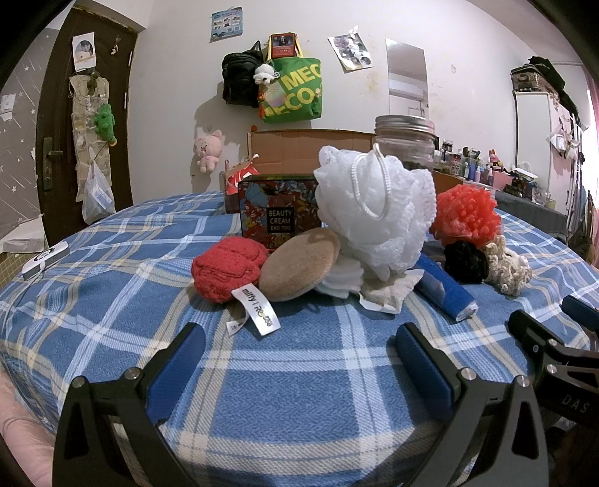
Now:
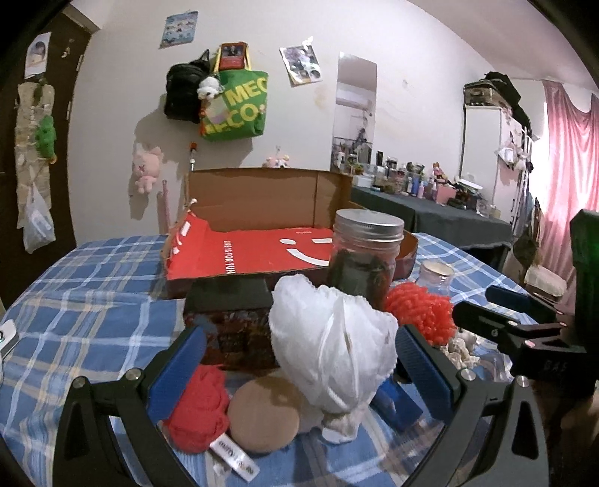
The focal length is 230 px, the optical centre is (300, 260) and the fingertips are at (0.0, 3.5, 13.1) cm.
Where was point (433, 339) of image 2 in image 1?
[478, 230]
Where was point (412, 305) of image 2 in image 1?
[453, 197]
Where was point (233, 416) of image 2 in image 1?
[265, 268]
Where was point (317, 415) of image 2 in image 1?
[355, 269]
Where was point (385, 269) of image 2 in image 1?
[420, 158]
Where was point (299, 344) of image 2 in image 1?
[337, 176]
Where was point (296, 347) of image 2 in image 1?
[334, 177]
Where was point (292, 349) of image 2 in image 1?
[331, 182]
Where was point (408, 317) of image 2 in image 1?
[450, 207]
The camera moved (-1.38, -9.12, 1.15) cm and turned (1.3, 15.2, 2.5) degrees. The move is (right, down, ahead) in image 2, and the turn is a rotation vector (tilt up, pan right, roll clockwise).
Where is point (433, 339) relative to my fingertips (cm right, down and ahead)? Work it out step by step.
Same point in image 1: (478, 230)
Lens distortion: too large to triangulate
Depth by eye ≈ 15.9 cm
Right of the camera ≈ 11.0 cm
Down from the camera ≈ 6.6 cm
Offset = (right, down, depth) - fingertips = (11.0, 6.6, 15.9) - (0.0, 3.5, 13.1) = (11.0, 3.1, 2.8) cm
If I closed now, would that point be between the fingertips? no
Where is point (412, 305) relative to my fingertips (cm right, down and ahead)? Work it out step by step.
Same point in image 1: (453, 197)
Lens distortion: too large to triangulate
Depth by eye ≈ 17.2 cm
Right of the camera ≈ 9.3 cm
Down from the camera ≈ 3.8 cm
Offset = (right, down, depth) - fingertips = (9.3, 3.8, 17.2) - (0.0, 3.5, 13.1) = (9.3, 0.3, 4.1) cm
If I closed now, would that point be between the fingertips? no
